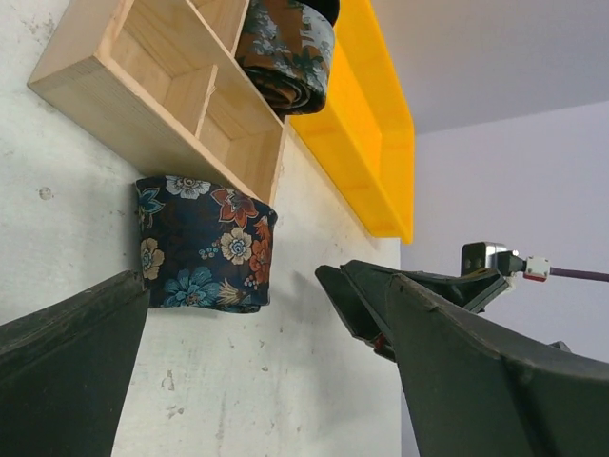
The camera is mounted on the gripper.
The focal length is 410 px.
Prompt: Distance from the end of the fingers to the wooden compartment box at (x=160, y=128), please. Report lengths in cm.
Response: ~11.7 centimeters

